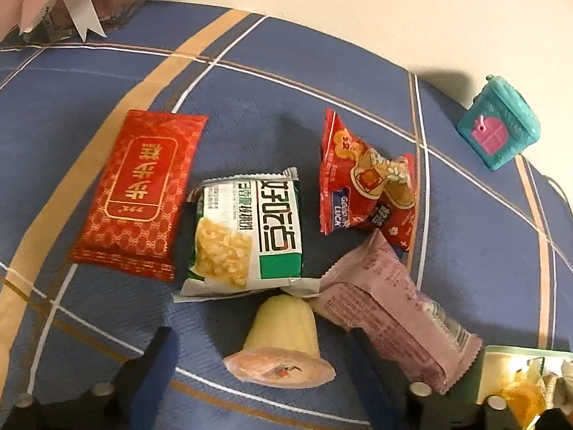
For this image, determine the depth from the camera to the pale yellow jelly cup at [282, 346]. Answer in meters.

0.107 meters

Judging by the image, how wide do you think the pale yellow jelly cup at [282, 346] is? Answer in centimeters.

4.2 centimeters

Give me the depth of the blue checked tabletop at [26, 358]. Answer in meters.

0.114 meters

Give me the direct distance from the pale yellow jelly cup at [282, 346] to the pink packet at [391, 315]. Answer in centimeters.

5.5 centimeters

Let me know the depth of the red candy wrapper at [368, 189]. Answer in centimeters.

14.2 centimeters

